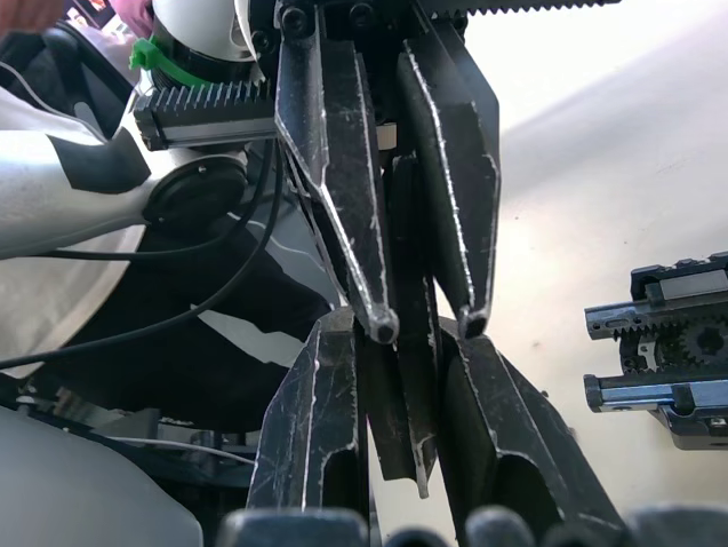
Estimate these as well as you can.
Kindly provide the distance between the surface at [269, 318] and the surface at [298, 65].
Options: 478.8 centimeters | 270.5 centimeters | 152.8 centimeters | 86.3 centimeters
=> 86.3 centimeters
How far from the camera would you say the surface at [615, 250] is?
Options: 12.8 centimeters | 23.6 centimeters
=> 23.6 centimeters
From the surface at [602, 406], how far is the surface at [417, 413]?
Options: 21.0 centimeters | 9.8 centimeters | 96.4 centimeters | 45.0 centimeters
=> 9.8 centimeters
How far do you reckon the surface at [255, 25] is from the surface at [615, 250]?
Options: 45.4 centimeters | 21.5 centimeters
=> 21.5 centimeters
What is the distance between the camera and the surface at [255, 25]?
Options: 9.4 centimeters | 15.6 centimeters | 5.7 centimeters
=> 9.4 centimeters
